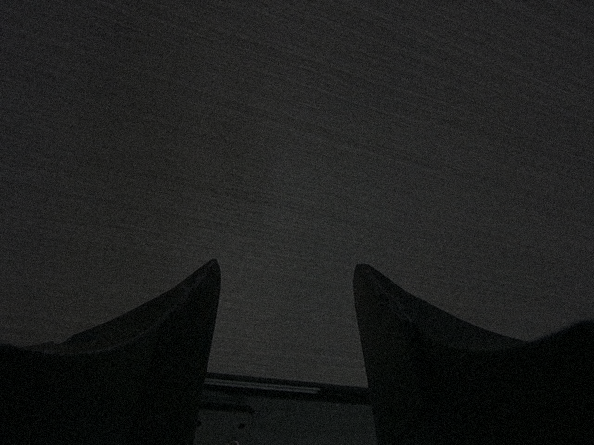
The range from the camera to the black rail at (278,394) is 345 mm.
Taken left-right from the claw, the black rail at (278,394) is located 15 mm to the left.
